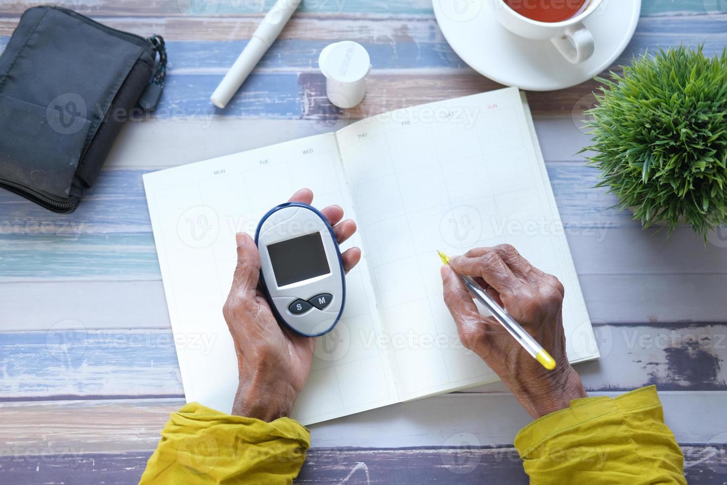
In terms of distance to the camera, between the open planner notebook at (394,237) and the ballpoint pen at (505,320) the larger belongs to the open planner notebook.
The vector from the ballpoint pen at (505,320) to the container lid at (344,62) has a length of 246 mm.
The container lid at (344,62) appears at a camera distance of 552 mm.
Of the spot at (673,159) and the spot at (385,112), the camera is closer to the spot at (673,159).
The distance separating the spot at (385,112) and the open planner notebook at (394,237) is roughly 114 mm.
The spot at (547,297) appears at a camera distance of 518 mm.
